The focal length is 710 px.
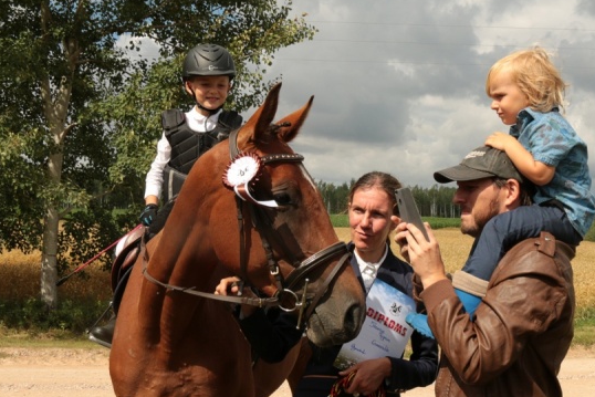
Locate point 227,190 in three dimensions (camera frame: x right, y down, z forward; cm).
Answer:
(-31, -3, 316)

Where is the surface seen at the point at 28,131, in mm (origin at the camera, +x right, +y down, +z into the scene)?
(-5359, -1340, 14110)

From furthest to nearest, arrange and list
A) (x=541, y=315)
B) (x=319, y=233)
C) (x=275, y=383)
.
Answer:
(x=275, y=383) > (x=319, y=233) > (x=541, y=315)

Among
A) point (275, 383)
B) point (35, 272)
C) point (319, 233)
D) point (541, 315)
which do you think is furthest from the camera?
point (35, 272)

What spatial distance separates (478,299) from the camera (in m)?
2.38

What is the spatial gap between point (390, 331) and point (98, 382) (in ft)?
28.3

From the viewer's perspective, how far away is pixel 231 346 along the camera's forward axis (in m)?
3.91

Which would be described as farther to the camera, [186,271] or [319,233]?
[186,271]

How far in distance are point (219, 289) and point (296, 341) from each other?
0.48 metres

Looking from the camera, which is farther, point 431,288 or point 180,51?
point 180,51

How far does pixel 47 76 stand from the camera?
15.2 metres

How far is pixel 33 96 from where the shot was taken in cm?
1566

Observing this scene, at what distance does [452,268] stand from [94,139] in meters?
13.9

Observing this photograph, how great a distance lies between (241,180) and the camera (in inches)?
115

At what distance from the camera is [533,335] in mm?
2191

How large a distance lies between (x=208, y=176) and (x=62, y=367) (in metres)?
9.79

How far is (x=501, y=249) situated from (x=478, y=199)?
8.5 inches

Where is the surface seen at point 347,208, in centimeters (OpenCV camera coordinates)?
(25, 5, 353)

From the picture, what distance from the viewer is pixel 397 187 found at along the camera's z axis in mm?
3419

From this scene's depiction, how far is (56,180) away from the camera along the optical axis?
1472 cm

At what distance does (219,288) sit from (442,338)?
128 centimetres

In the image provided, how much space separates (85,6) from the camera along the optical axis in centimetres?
1512
